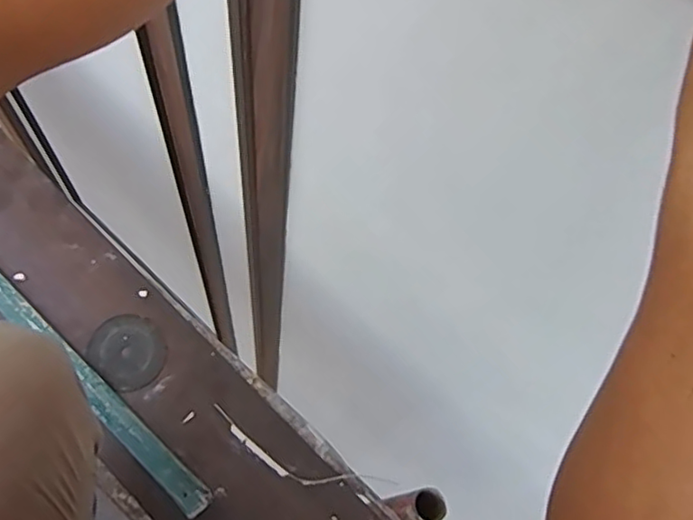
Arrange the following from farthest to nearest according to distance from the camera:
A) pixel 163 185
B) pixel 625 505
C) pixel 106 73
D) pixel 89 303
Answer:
1. pixel 163 185
2. pixel 106 73
3. pixel 89 303
4. pixel 625 505

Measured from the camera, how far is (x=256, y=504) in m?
0.75

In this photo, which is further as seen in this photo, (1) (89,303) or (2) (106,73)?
(2) (106,73)

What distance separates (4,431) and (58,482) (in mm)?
57

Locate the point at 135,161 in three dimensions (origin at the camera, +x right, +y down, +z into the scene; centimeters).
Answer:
(-53.5, -25.0, 153.8)

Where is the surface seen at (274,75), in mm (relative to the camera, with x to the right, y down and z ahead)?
(-84, -209, 709)

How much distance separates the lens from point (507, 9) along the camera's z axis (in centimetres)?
89.2

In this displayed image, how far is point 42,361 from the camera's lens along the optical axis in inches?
17.98

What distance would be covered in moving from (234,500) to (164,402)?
0.489 ft

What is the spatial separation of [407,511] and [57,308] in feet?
1.73

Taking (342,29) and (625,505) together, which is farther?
(342,29)

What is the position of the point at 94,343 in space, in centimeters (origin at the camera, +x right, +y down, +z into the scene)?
(-33.3, 11.0, 79.1)

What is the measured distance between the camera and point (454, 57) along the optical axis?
0.92 meters

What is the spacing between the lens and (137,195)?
1.58 meters

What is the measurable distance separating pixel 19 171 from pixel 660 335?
0.88 meters

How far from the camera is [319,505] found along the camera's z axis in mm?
761

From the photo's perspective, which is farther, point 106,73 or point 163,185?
point 163,185

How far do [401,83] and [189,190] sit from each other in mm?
513

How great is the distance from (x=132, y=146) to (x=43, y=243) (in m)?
0.73

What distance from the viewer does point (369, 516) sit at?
0.77 metres

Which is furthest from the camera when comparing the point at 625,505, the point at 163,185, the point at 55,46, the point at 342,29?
the point at 163,185

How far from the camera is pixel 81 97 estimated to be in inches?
55.17

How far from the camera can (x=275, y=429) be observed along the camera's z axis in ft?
2.62
